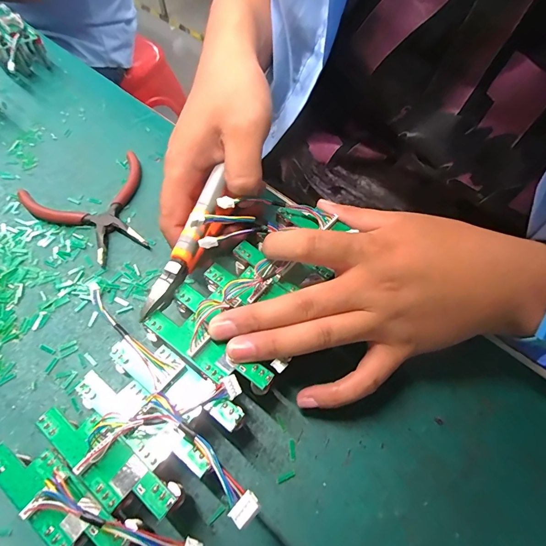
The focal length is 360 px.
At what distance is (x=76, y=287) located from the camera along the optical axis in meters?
0.278

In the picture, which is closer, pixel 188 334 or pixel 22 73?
pixel 188 334

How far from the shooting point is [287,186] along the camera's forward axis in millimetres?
334

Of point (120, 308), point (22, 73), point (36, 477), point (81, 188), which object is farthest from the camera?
point (22, 73)

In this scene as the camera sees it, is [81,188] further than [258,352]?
Yes

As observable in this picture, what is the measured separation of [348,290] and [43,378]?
0.208 meters

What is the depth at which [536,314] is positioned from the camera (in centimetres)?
20.6

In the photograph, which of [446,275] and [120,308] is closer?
[446,275]

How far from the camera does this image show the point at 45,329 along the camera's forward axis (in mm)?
260

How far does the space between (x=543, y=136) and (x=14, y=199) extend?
39.6cm

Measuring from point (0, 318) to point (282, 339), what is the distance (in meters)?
0.211

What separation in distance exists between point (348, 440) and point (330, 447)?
0.012 m

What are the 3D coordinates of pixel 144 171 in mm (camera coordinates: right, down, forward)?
(-124, -98, 349)

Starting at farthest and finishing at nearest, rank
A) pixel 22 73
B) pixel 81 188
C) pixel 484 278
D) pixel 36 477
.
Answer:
pixel 22 73 → pixel 81 188 → pixel 484 278 → pixel 36 477

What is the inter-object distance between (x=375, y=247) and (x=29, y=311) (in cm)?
24.9

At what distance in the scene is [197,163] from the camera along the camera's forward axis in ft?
0.792

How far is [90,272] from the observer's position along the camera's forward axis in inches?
11.27

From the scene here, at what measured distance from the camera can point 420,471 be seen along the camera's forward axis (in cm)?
21.9

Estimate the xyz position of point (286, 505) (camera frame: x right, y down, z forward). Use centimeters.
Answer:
(0.7, 13.2, 20.6)

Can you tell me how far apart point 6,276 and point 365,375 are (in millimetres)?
275

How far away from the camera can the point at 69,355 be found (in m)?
0.251

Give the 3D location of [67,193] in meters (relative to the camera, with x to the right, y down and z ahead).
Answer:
(-0.187, -0.072, 0.330)

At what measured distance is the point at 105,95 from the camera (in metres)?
0.408
